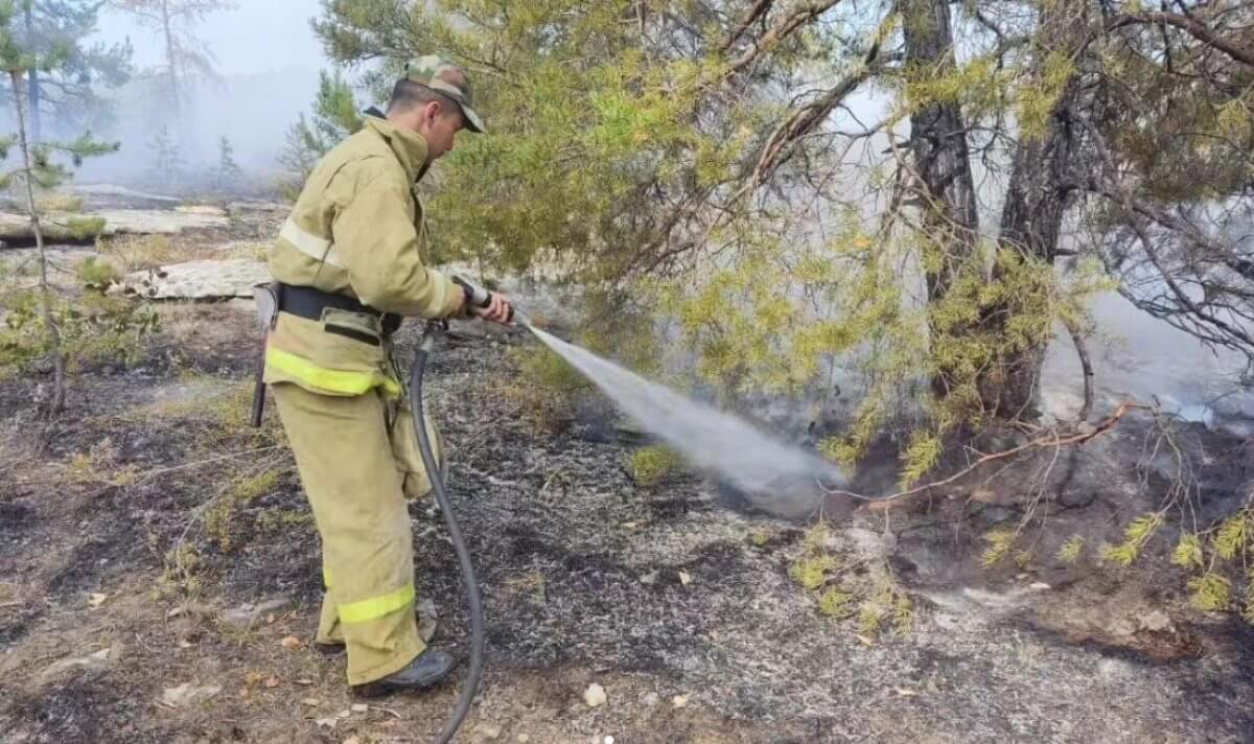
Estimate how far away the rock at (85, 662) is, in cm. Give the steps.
Edges: (39, 676), (121, 652)
Actual size ≈ 30.7 cm
Size in pixels = √((121 − 39)² + (676 − 652)²) = 85 px
Focal length ≈ 800 px
Distance from the camera = focal length × actual size / size in pixels = 800 × 30.7 / 85 = 288.9 cm
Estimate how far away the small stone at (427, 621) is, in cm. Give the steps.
Edges: (426, 598), (428, 644)
Actual size ≈ 17.9 cm
Size in pixels = √((428 − 426)² + (644 − 598)²) = 46 px
Distance from the camera = focal length × actual size / size in pixels = 800 × 17.9 / 46 = 311.3 cm
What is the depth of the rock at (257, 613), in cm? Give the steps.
Edges: (219, 620), (290, 602)
Actual size ≈ 29.4 cm
Size in pixels = √((290 − 219)² + (620 − 602)²) = 73 px
Distance from the camera = focal length × actual size / size in pixels = 800 × 29.4 / 73 = 322.2 cm
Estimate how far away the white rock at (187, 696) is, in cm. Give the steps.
Edges: (161, 702), (219, 685)
Actual size ≈ 20.6 cm
Size in pixels = √((219 − 161)² + (702 − 685)²) = 60 px
Distance from the camera = focal length × actual size / size in pixels = 800 × 20.6 / 60 = 274.7 cm
